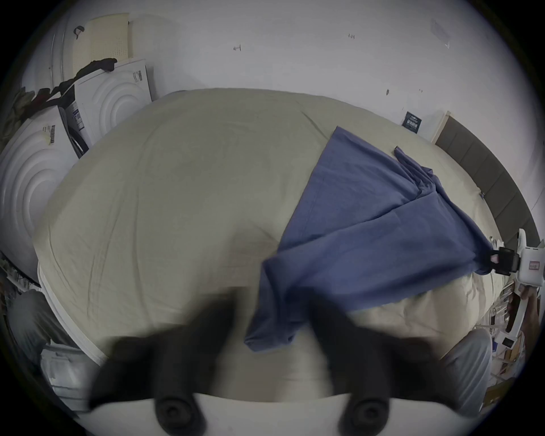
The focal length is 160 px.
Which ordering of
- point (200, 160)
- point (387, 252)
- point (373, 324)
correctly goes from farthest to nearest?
point (200, 160) > point (387, 252) > point (373, 324)

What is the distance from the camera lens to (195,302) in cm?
12.9

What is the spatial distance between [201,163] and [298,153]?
0.568 feet

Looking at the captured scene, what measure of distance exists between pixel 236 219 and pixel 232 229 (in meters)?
0.01

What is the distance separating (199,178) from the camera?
0.22 m

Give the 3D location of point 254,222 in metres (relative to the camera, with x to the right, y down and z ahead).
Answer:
(-0.021, 0.004, 0.187)

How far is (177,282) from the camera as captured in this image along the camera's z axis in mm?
137

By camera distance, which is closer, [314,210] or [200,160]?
[314,210]

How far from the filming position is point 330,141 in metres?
0.31

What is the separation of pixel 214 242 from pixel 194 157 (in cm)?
17.6

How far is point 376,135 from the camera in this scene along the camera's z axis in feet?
1.39

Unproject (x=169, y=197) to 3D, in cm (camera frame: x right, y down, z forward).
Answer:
(-14.6, -3.0, 19.7)

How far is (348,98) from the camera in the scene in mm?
764

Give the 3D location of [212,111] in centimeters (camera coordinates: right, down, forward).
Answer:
(-18.2, -32.5, 39.6)

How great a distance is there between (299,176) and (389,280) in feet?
0.63

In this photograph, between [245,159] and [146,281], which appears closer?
[146,281]

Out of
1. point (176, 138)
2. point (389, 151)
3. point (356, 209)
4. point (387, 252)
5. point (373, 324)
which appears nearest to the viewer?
point (373, 324)

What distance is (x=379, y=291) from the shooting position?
0.15 meters

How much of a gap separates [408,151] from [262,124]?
20.04 inches

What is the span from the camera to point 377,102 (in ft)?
2.42

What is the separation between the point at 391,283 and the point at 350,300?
65 mm

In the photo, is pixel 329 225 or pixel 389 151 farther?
pixel 389 151

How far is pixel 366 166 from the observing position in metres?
0.27
